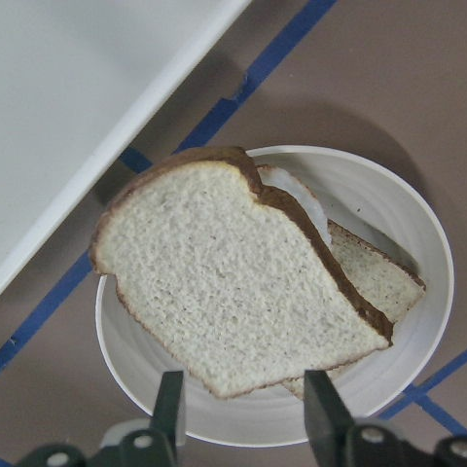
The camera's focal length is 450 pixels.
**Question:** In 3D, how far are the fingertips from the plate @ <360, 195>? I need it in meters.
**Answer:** roughly 0.131 m

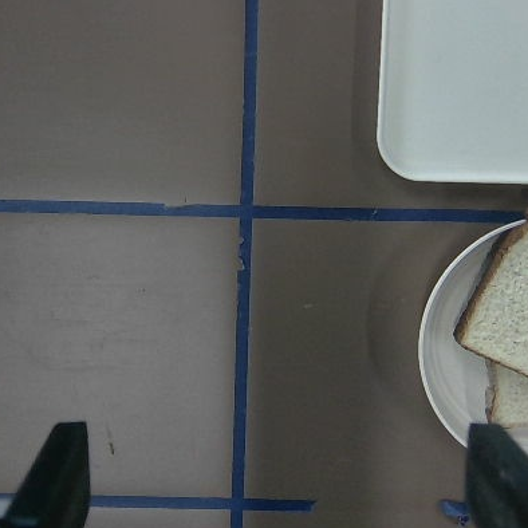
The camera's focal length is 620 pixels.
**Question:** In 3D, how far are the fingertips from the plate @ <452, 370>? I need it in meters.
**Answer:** roughly 0.377 m

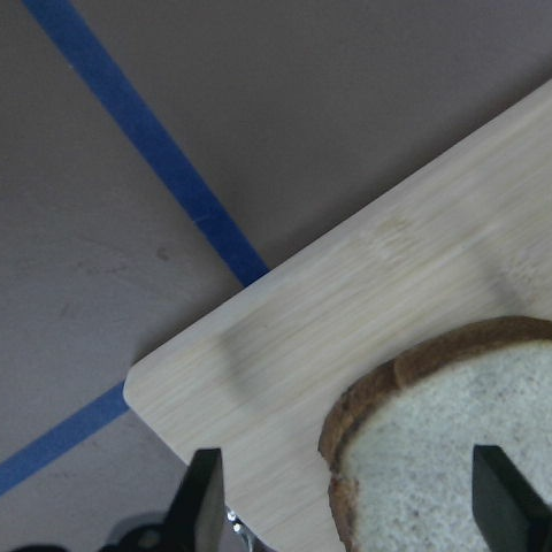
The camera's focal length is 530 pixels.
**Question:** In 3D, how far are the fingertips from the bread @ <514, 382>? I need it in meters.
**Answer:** roughly 0.060 m

